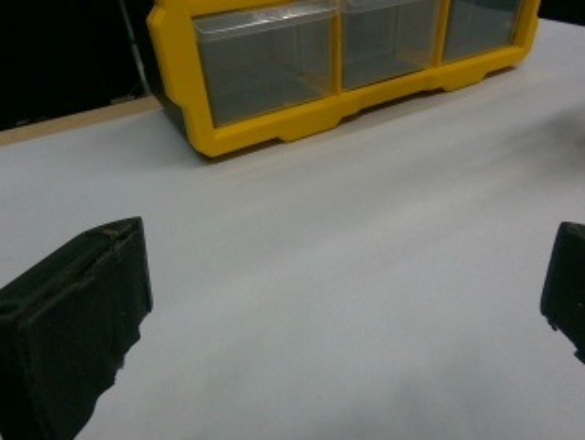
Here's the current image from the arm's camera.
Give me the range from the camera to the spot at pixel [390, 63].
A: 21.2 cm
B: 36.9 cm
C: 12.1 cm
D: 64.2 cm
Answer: B
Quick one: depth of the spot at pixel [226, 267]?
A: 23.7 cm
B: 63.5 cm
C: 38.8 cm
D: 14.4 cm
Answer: A
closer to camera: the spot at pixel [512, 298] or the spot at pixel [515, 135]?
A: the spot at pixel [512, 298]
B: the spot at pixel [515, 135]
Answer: A
